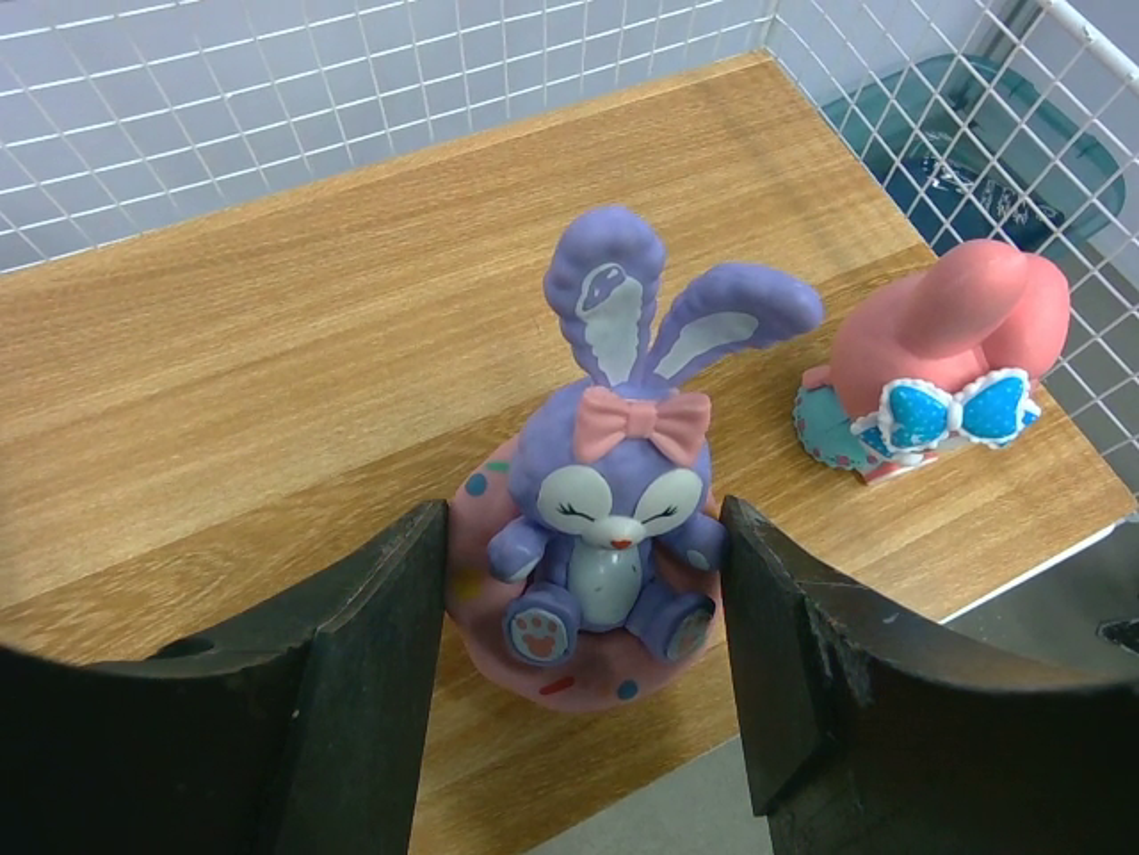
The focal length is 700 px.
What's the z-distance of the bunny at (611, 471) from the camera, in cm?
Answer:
Around 11.4 cm.
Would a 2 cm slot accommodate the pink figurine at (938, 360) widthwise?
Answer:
no
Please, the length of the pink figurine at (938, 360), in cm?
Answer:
Approximately 6.7 cm.
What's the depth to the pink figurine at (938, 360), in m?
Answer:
It's about 0.134 m away.
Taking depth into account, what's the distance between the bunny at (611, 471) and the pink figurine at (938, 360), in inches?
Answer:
About 2.8 in apart.
